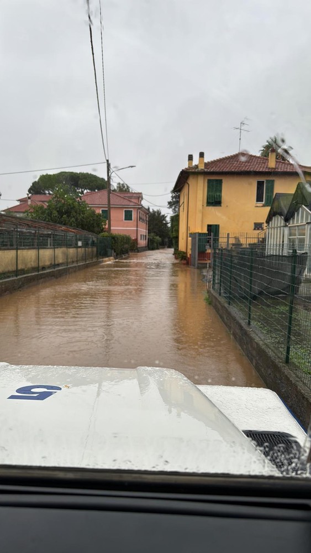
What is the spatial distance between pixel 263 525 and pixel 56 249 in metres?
18.3

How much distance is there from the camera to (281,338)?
5566 mm

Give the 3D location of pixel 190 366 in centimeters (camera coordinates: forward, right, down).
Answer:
(525, 44, 115)

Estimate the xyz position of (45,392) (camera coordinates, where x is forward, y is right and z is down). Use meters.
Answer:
(1.79, -0.48, 0.50)

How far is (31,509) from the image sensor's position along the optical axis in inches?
42.6

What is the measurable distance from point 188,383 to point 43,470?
1.04m

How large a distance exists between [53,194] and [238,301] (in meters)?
26.2

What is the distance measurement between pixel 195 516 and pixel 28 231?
49.2 feet

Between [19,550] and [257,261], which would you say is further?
[257,261]

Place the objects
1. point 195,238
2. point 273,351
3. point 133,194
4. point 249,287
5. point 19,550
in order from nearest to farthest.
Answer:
1. point 19,550
2. point 273,351
3. point 249,287
4. point 195,238
5. point 133,194

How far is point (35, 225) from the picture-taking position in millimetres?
17000

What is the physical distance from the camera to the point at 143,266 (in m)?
24.8

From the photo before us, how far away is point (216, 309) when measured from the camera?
949cm

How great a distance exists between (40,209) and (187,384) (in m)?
30.1

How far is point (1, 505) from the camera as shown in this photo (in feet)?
3.58

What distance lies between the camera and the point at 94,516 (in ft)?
3.51

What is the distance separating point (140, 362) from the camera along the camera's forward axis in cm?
536

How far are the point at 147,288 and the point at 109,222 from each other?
20062mm

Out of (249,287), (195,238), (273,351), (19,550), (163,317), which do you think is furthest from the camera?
(195,238)

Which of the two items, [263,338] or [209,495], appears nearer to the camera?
[209,495]

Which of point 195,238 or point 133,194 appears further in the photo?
point 133,194

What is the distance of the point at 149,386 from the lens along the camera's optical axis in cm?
191

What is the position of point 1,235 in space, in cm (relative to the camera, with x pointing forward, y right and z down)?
(1280, -477, -128)
